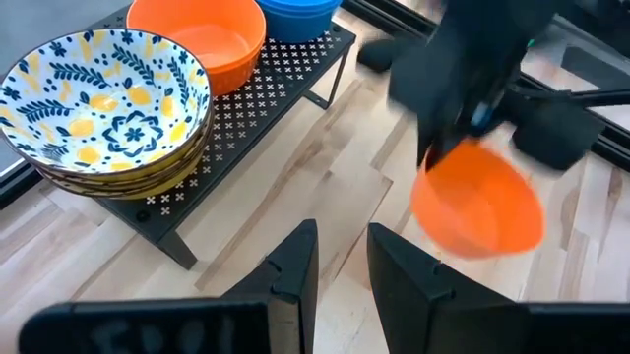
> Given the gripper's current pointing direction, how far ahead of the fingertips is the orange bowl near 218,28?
~269 mm
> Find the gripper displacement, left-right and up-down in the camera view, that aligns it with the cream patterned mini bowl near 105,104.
left 172 mm, up 27 mm
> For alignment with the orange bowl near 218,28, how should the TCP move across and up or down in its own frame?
left 115 mm, up 92 mm
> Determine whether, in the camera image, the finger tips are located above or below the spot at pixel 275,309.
above
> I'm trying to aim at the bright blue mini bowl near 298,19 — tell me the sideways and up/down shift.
left 31 mm, up 100 mm
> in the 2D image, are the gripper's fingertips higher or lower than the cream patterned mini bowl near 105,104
lower
